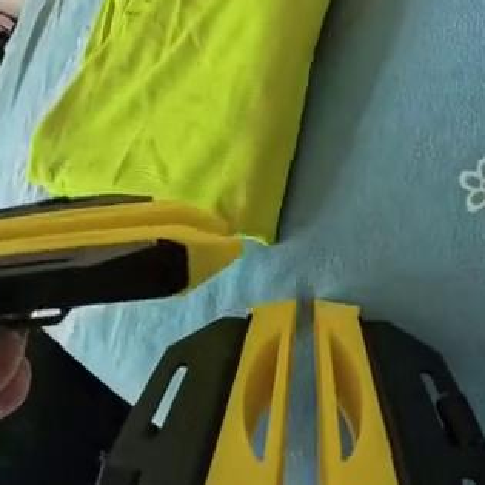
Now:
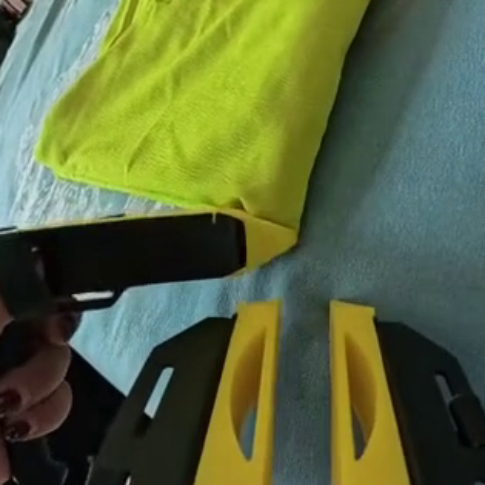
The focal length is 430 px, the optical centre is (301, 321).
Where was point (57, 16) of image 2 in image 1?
[41, 33]
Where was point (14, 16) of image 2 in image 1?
[3, 35]
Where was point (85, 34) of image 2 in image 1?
[68, 49]
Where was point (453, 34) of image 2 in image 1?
[417, 19]
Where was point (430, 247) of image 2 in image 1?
[404, 239]
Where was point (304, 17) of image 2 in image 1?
[265, 18]
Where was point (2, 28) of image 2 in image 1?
out of view
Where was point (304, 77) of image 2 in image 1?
[269, 78]
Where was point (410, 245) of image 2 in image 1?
[384, 238]
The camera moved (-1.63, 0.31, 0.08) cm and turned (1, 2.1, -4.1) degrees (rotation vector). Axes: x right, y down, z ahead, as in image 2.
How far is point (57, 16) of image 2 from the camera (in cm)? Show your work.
In image 1: (41, 33)
Lens distortion: too large to triangulate
Depth by eye ≈ 55.9 cm
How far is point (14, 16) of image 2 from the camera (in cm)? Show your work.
In image 1: (3, 35)
Lens distortion: too large to triangulate
Depth by eye ≈ 154.9 cm
